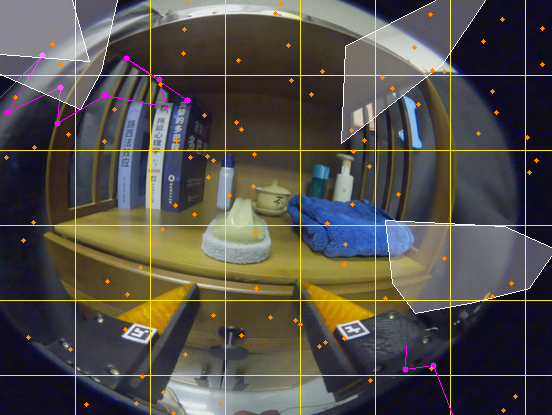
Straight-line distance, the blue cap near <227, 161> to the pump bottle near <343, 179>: 11 inches.
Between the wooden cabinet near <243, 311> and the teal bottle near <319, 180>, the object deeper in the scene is the teal bottle.
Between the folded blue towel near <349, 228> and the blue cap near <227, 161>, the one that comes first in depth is the folded blue towel.
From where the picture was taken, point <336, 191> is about 17 inches away.
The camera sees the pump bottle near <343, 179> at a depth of 17 inches.
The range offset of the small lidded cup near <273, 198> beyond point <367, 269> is 7 inches.
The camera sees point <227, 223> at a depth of 7 inches.
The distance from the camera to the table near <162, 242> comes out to 7 inches.
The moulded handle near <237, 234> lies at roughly 7 inches from the camera.
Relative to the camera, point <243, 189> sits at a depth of 19 inches.
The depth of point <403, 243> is 9 inches.
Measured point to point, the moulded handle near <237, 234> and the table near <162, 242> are 4 inches apart.
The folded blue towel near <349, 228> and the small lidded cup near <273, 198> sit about 8 inches from each other.
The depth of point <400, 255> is 10 inches.
